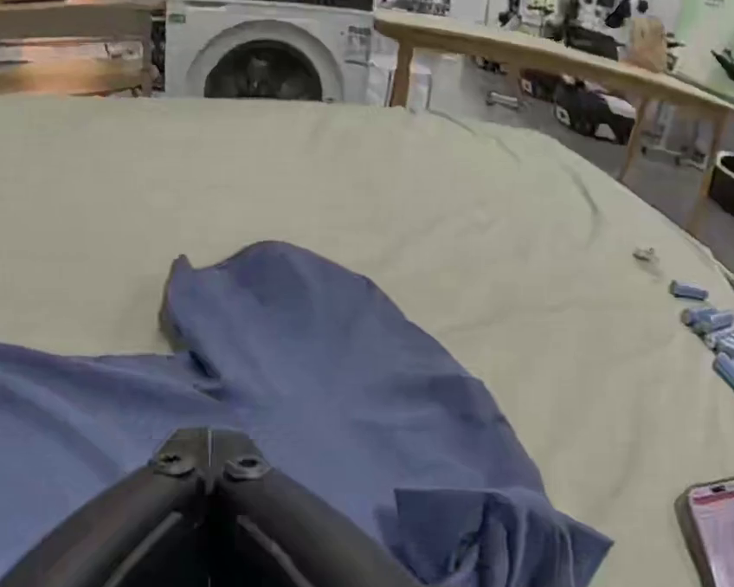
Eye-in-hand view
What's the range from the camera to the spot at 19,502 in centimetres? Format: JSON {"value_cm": 19.1}
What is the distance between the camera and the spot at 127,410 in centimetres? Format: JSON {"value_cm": 25.8}
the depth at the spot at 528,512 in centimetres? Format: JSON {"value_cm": 23.1}
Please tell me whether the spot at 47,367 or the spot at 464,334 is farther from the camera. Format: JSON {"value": "spot at 464,334"}
